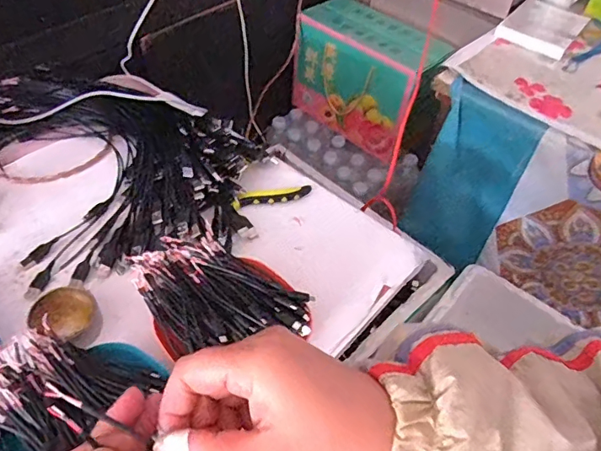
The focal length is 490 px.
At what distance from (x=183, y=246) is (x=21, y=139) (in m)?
0.33

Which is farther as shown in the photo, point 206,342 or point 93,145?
point 93,145

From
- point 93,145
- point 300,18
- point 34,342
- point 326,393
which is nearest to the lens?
point 326,393

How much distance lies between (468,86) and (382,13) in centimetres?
42.5

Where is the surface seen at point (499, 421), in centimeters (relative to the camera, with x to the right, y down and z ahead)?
(10.1, 9.9, 24.3)

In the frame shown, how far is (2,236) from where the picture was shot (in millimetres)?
565

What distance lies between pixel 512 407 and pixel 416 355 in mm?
55

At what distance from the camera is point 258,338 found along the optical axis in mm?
239

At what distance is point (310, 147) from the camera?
3.869ft

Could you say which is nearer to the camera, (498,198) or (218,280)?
(218,280)

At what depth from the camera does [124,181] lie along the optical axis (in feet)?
2.03

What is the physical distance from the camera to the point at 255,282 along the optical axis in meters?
0.48

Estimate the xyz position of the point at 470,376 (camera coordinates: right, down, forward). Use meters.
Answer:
(0.089, 0.079, 0.252)

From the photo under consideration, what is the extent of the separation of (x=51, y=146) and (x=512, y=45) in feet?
2.60

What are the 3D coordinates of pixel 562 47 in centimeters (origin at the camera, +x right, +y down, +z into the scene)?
(46.4, -31.4, 87.6)

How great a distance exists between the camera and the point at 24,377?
0.40 m

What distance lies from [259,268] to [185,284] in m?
0.08

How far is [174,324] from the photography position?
1.506 ft

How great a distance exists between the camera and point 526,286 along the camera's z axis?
36.40 inches

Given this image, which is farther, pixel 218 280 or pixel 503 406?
pixel 218 280

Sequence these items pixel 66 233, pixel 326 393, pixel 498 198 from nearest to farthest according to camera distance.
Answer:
pixel 326 393
pixel 66 233
pixel 498 198

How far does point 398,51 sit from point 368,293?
64.1 cm

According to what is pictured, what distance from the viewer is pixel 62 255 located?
0.55 metres
